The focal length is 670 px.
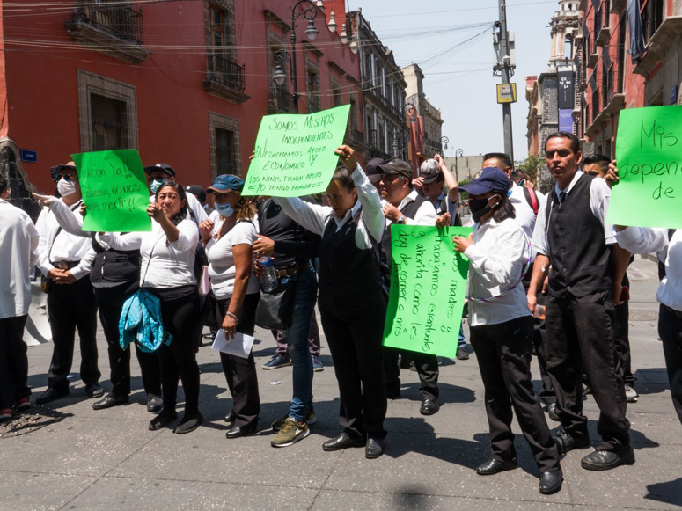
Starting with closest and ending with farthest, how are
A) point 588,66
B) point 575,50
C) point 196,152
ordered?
point 196,152
point 588,66
point 575,50

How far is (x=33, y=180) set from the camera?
37.8 feet

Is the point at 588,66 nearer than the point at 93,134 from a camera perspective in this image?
No

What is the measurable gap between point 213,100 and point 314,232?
14598mm

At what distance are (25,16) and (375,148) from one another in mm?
29293

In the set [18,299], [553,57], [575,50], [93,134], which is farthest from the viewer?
[553,57]

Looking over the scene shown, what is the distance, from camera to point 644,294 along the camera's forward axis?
10.7 metres

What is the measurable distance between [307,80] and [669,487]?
24.9 meters

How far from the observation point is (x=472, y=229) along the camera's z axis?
3.55 metres

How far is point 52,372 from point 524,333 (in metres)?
3.96

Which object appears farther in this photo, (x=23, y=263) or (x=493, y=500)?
(x=23, y=263)

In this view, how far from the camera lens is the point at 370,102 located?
39.1 metres

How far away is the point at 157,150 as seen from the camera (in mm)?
15171

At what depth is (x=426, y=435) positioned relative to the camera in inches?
172

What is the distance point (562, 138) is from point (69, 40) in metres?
11.0

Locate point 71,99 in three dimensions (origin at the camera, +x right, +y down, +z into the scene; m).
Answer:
(-4.95, -2.87, 12.47)

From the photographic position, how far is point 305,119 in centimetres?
392

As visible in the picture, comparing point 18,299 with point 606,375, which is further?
point 18,299

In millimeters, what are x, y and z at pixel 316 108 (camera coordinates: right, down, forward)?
(-998, -6006, 27368)

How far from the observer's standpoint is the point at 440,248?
363cm

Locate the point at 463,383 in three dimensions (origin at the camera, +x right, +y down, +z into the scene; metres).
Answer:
(1.04, 1.09, 5.67)

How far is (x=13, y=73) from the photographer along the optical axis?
36.2ft

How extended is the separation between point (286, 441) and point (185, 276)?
50.6 inches
